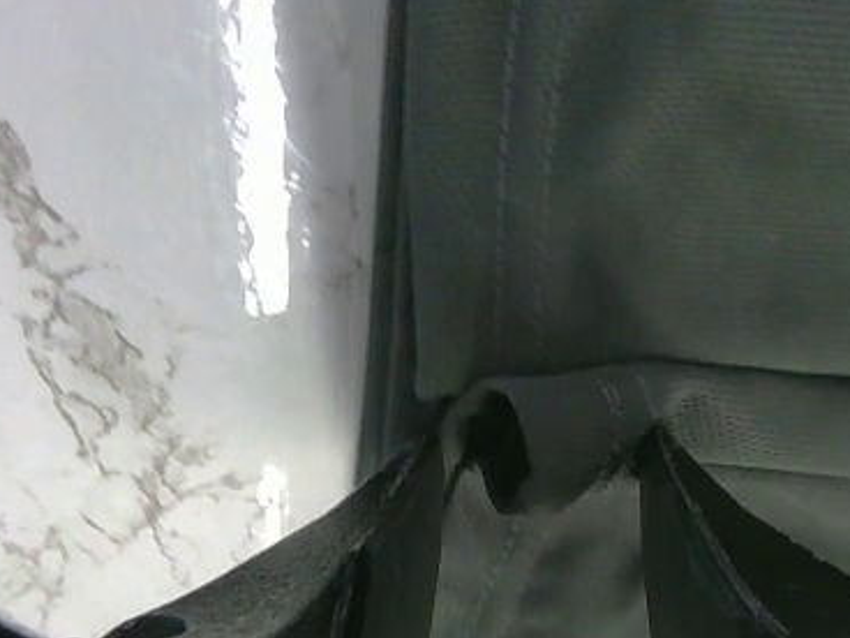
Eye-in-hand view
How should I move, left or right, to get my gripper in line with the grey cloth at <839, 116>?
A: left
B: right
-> B
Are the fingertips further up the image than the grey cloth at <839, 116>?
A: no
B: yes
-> A
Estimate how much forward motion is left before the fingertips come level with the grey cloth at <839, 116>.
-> 2.2 cm.
